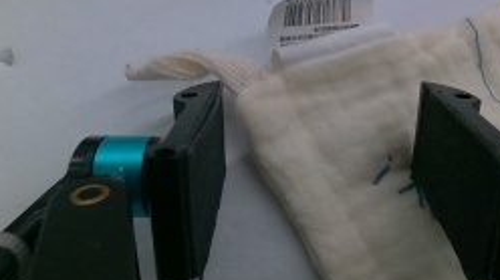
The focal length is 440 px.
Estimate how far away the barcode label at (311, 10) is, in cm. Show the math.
Real size ≈ 1.5 cm
Opposite edges: (286, 13), (350, 7)
Size in pixels = √((350 - 286)² + (13 - 7)²) = 64 px
Distance from the camera = focal length × real size / size in pixels = 440 × 1.5 / 64 = 10.3 cm
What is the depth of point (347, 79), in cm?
10.1
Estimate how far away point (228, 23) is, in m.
0.130
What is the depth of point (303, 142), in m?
0.108
